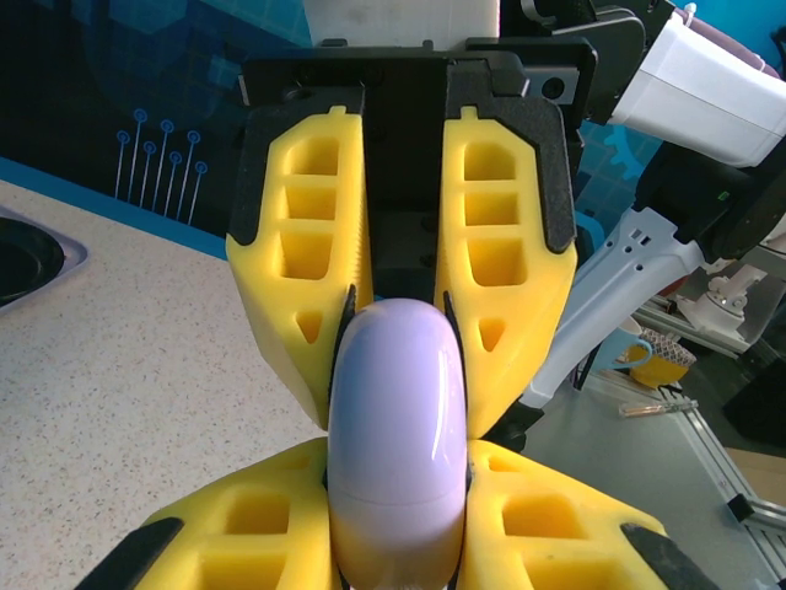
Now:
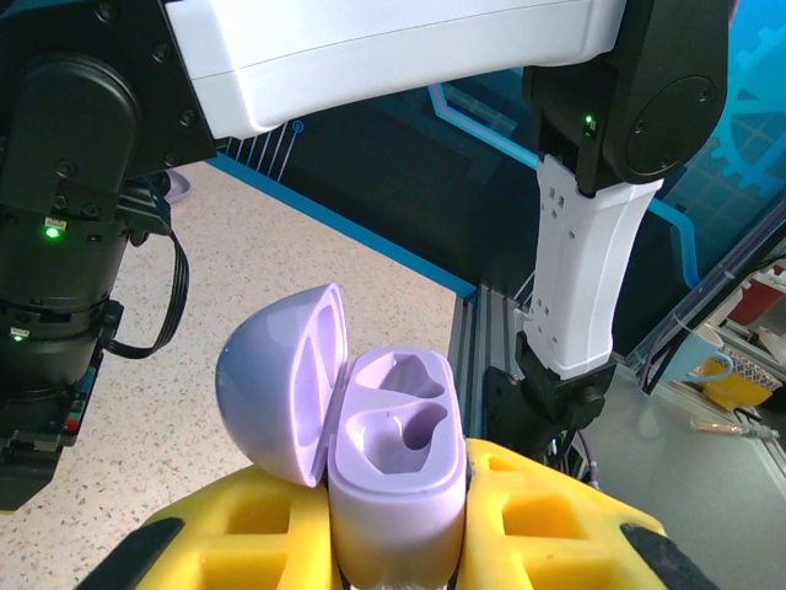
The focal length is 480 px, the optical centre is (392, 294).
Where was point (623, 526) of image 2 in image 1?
on the gripper
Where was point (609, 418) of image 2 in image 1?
[545, 421]
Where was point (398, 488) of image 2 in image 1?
moved
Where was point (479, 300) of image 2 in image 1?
hidden
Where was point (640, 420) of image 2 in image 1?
[572, 419]
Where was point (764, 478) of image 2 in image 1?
[686, 452]
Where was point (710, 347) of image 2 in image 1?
[631, 336]
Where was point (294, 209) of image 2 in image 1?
[208, 255]
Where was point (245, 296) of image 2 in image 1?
[161, 371]
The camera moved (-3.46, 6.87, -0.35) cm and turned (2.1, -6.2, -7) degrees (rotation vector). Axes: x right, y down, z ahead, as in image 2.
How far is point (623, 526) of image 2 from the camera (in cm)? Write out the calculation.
In image 1: it moves with the camera, so can't triangulate
Depth by eye ≈ 6.1 cm
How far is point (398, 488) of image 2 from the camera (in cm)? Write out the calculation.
In image 1: it moved, so can't triangulate
Depth by eye ≈ 6.2 cm
